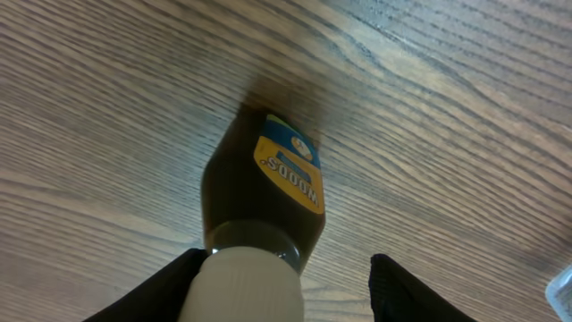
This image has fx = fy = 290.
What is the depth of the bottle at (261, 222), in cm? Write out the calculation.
Physical size: about 4.2 cm
Edge pixels: (203, 212), (320, 232)
Size in the image = sqrt((320 - 203)^2 + (232 - 212)^2) = 119 px
Distance from the camera = focal length * physical size / size in the image = 290 * 4.2 / 119 = 10.2 cm
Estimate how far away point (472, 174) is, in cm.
16.3
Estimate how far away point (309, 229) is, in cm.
10.1
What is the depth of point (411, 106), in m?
0.15
